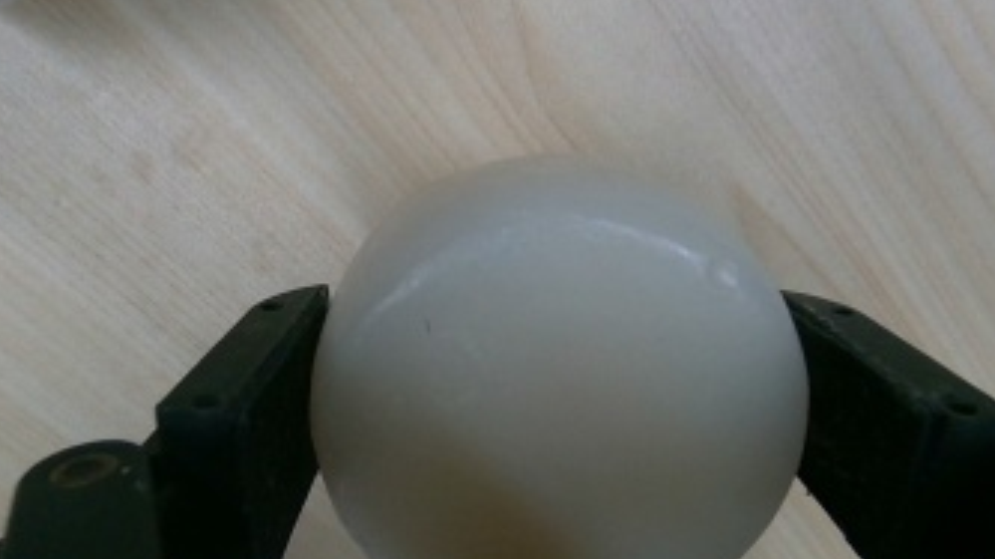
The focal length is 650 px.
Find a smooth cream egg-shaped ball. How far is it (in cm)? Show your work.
Position in the image: (557, 405)
Endpoints: (315, 394), (805, 394)
Size in pixels = 805 − 315 = 490 px
Physical size ≈ 6.2 cm
Distance from the camera = focal length × physical size ÷ size in pixels = 650 × 6.2 ÷ 490 = 8.2 cm
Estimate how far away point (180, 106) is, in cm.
12.8
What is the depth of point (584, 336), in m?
0.076
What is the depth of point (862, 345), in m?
0.081
